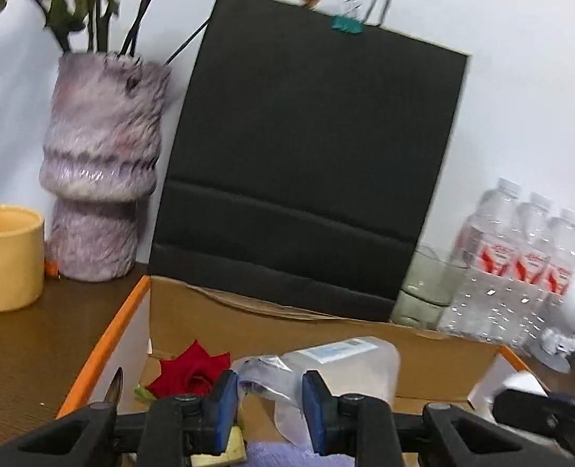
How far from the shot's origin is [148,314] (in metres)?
0.282

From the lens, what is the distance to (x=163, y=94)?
1.239 ft

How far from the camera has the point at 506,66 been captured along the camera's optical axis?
1.450 feet

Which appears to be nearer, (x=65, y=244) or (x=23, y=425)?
(x=23, y=425)

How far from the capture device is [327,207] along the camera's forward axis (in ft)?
1.225

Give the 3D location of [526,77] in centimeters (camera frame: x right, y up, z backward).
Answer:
(33.1, 22.7, -44.5)

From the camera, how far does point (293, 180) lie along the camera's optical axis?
36.8 cm

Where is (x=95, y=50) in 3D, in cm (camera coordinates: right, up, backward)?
(-18.1, 18.4, -32.1)

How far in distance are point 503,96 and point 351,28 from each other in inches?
9.98

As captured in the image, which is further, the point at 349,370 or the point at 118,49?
the point at 118,49

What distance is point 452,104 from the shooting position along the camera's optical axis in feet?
1.121

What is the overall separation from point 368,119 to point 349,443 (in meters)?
0.314

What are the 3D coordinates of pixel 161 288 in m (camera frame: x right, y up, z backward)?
(-0.094, -0.040, -0.282)

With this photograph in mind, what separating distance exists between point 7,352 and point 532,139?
0.651 meters

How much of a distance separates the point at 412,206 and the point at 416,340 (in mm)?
129

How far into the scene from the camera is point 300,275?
38.9cm

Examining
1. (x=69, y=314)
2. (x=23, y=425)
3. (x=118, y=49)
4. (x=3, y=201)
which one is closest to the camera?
(x=23, y=425)

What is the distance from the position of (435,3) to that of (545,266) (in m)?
0.381

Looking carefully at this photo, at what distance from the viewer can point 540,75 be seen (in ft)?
1.454

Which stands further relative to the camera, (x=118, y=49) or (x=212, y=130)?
(x=118, y=49)

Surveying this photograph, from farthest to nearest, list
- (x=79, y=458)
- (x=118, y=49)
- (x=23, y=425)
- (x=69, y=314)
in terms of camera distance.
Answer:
1. (x=118, y=49)
2. (x=69, y=314)
3. (x=23, y=425)
4. (x=79, y=458)

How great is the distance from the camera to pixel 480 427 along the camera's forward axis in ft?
0.256

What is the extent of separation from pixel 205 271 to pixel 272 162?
0.125m
